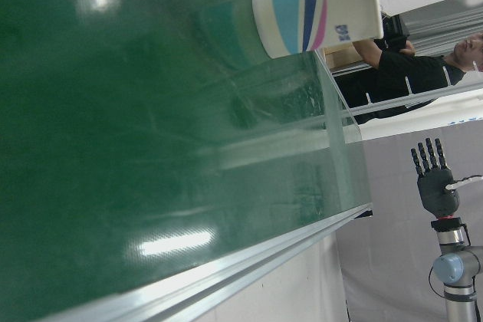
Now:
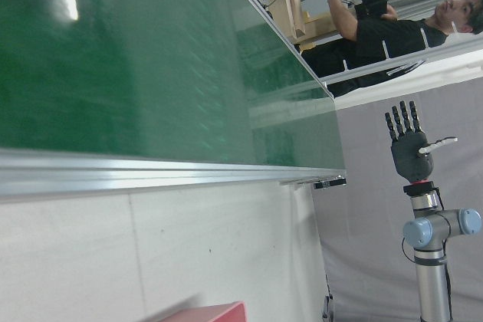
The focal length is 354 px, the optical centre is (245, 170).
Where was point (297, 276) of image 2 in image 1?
[325, 306]
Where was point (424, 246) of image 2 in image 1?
[455, 282]
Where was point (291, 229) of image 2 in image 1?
[320, 259]
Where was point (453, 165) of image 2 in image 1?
[475, 200]
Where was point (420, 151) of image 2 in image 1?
[447, 187]
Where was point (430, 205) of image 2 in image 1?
[457, 240]
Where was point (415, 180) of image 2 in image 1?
[442, 215]
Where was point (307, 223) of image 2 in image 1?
[331, 252]
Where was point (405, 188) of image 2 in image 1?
[432, 223]
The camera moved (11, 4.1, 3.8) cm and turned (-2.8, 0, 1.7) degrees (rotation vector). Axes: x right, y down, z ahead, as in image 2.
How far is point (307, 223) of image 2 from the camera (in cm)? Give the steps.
Match in image 1: (331, 252)
Lens distortion: small
Corrected for the turn = (331, 252) rotated by (2.8, 0, -1.7) degrees = (332, 231)
Shift in x = 332 − 307 = 25 px
Pixels from centre = 332 − 245 = 87 px
Depth = (focal length × move right − pixels from centre × move ahead) / shift = (354 × 11 − 87 × 3.8) / 25 = (3894 − 330.6) / 25 = 3563.4 / 25 = 142.5 cm
